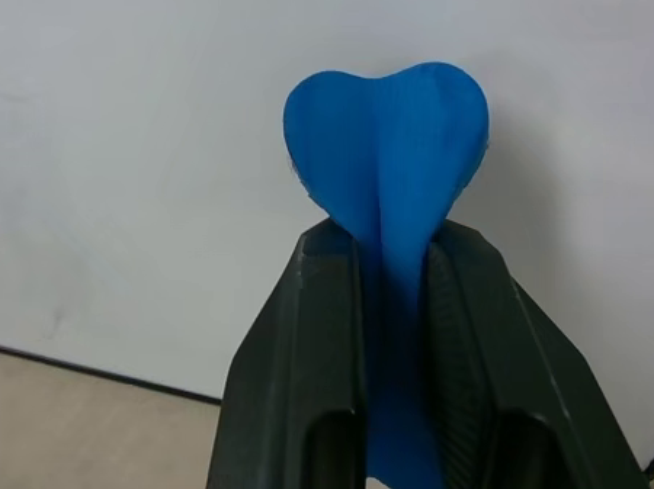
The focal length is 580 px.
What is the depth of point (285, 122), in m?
0.094
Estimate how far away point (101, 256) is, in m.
0.172
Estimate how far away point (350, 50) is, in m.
0.117
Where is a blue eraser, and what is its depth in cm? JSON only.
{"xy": [391, 151], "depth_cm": 9.1}
